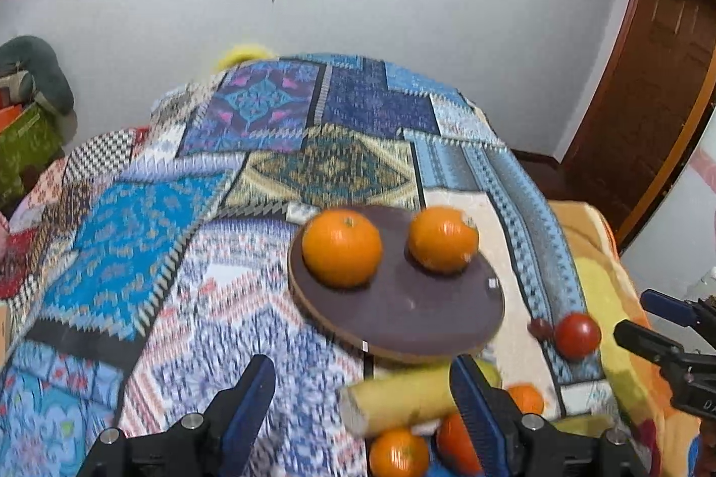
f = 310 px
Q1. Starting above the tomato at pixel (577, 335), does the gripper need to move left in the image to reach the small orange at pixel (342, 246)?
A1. Yes

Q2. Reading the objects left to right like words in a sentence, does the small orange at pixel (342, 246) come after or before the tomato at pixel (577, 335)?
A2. Before

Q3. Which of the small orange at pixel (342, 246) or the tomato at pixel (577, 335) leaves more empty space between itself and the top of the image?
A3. The tomato

